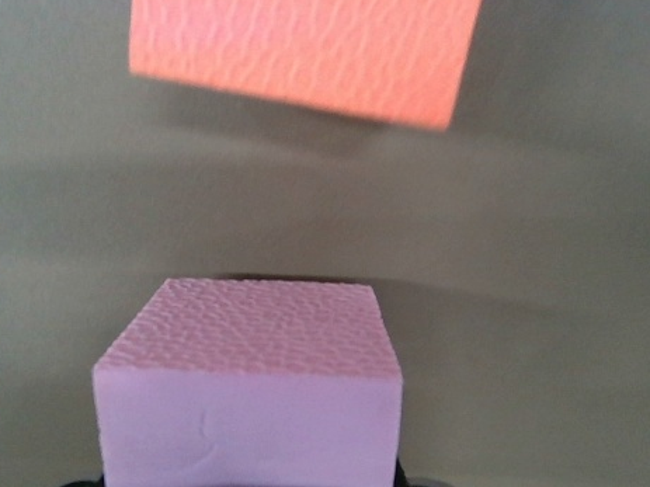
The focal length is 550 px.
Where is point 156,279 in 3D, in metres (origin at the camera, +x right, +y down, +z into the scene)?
(-0.056, 0.012, 0.178)

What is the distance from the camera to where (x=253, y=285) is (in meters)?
0.153

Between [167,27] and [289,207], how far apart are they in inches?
2.59

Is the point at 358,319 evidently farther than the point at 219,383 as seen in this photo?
Yes

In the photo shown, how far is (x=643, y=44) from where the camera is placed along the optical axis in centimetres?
14.5

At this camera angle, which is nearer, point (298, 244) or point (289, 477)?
point (289, 477)

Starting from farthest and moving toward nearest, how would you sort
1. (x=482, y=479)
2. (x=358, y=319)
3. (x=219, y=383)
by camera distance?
1. (x=482, y=479)
2. (x=358, y=319)
3. (x=219, y=383)

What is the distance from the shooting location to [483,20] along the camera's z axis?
0.476 feet

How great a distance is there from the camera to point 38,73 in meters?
0.158

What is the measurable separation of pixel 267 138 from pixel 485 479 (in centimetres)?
14.0

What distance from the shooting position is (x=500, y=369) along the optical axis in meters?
0.178

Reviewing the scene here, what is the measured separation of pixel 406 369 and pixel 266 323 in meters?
0.070

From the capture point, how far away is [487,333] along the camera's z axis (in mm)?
173

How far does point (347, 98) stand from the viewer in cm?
11.7

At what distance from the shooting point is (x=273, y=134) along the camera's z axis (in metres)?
0.158

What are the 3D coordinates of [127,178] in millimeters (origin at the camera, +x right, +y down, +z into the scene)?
(-62, -20, 167)

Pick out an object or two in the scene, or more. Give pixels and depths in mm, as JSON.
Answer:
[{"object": "light pink block", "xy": [246, 392], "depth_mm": 101}, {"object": "orange block", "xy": [315, 11], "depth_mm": 111}]

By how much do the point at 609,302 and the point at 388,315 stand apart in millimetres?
67
